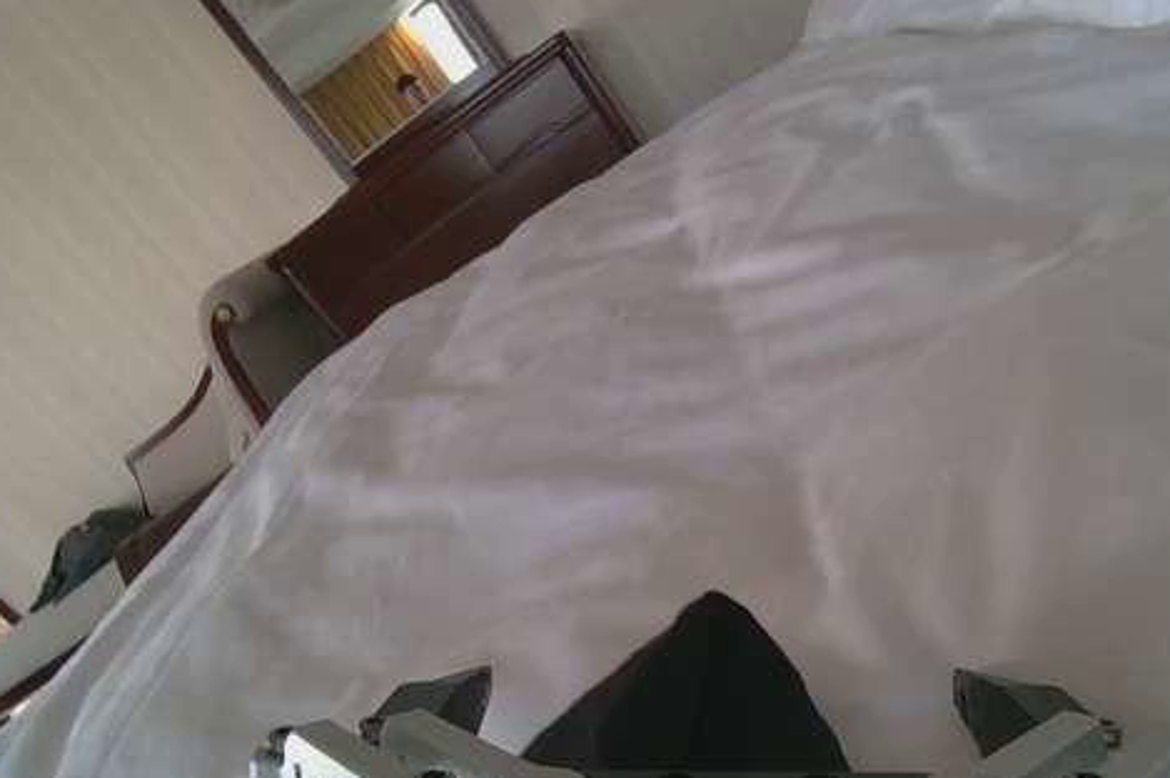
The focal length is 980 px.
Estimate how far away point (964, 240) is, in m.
0.404
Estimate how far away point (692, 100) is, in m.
3.291
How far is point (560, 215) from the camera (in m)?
1.252
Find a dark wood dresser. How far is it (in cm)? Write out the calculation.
Location: (470, 170)
Endpoints: (300, 292), (599, 85)
Size in the image = sqrt((599 - 300)^2 + (292 - 85)^2) = 364 px
Physical size: about 114.4 cm
Distance = focal length * physical size / size in the image = 980 * 114.4 / 364 = 308.0 cm
